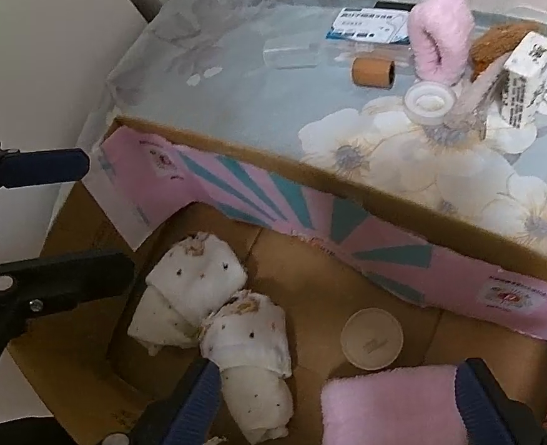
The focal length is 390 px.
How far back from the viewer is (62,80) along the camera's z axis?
36.7cm

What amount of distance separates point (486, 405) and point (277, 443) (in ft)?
0.580

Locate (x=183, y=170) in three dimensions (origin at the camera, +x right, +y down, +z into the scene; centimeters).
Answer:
(-6.0, -3.4, 24.9)

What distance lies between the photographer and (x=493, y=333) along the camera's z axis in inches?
7.54

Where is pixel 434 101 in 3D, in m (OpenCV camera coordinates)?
(0.123, -0.098, 0.274)

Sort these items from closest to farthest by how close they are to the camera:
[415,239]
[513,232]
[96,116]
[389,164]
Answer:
[415,239] → [513,232] → [389,164] → [96,116]

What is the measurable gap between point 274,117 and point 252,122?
2.0 cm

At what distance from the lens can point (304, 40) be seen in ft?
1.166

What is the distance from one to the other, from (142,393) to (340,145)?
242mm

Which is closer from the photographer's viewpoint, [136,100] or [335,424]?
[335,424]

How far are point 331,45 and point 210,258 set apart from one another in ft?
0.766

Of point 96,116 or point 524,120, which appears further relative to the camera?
point 96,116

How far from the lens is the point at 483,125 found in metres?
0.250

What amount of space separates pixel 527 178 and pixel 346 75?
17.5 centimetres

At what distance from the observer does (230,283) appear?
9.41 inches

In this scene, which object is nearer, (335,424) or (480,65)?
(335,424)

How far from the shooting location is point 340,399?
0.184m

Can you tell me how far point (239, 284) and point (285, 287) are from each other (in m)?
0.032

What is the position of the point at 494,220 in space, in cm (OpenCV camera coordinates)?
(14.2, -0.4, 22.0)

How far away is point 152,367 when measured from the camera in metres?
0.270

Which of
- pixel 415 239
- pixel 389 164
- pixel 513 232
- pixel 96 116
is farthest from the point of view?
pixel 96 116

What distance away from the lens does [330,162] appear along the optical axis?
0.285 meters

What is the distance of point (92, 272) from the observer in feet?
0.437
